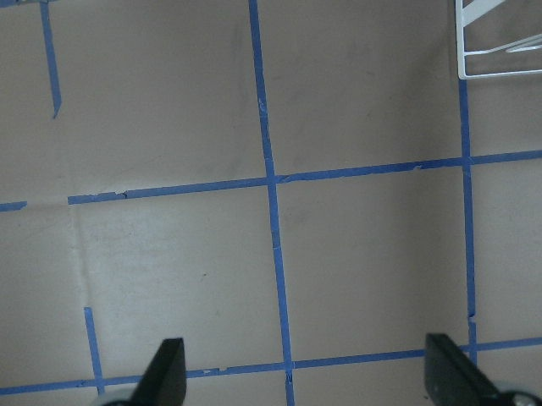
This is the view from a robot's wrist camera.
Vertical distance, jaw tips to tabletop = 32.6 centimetres
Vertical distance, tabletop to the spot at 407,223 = 0.0 centimetres
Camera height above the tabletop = 47.8 centimetres
